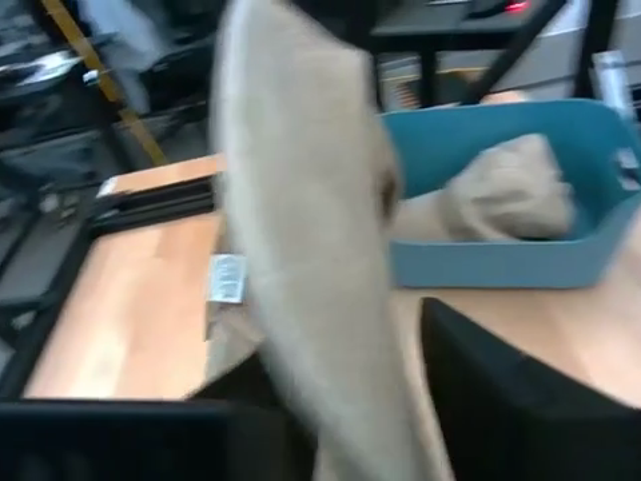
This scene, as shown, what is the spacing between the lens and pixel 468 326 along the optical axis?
8.7 cm

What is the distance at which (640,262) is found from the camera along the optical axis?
1.386ft

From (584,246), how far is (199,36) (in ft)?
9.60

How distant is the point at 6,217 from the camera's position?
2.62 metres

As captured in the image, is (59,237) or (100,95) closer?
(100,95)

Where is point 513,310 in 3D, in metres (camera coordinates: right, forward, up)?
(0.186, 0.409, -0.068)

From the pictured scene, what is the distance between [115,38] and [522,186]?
275.6 centimetres

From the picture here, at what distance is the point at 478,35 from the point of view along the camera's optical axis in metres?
0.87

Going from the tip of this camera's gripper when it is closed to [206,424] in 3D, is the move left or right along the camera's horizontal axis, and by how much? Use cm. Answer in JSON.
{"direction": "left", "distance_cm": 2.4}

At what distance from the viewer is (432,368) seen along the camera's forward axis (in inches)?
3.70

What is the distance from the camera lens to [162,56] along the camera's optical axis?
2.68 meters

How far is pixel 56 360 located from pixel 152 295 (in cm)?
11.8

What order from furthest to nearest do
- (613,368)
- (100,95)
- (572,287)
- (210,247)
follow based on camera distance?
(100,95)
(210,247)
(572,287)
(613,368)

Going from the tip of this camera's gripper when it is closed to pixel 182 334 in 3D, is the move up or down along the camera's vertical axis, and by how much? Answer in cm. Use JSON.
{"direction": "down", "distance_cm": 8.2}

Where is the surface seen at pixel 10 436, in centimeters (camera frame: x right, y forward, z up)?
(-2.5, 3.5, -1.6)

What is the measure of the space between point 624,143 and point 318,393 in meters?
0.45

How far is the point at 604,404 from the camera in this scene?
5.7cm

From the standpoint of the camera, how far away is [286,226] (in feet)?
0.24

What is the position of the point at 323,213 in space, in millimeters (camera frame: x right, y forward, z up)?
(1, 80, 5)

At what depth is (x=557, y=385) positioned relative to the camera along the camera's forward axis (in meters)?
0.06

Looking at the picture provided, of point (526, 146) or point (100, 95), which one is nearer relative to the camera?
point (526, 146)

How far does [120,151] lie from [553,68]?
7.582 feet

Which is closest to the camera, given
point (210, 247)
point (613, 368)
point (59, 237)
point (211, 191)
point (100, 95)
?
point (613, 368)

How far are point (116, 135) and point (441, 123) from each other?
1961 millimetres

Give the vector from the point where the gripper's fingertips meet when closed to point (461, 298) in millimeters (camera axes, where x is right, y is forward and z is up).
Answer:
(129, 324, -39)

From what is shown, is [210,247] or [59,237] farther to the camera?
[59,237]

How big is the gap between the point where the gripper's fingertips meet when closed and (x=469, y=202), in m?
0.35
